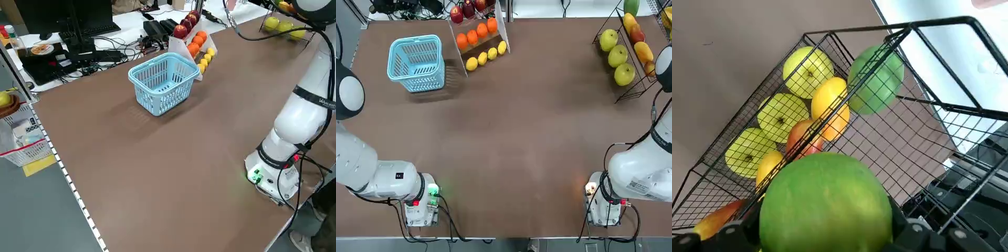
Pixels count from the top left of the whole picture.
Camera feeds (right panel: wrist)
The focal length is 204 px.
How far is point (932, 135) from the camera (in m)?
0.617
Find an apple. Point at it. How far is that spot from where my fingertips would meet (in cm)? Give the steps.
Where the fingertips would meet: pixel (829, 198), depth: about 15.6 cm
Apple: pixel (783, 113), depth: about 42.1 cm
Ahead = object depth - fingertip depth = 42.1 - 15.6 = 26.5 cm
Right of the fingertips: about -11.0 cm
Down from the fingertips: about -8.3 cm
Total distance = sqrt(ahead^2 + right^2 + down^2) = sqrt(26.5^2 + (-11.0)^2 + (-8.3)^2) = 29.9 cm
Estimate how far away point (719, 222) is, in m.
0.324
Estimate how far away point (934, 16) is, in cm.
54.4
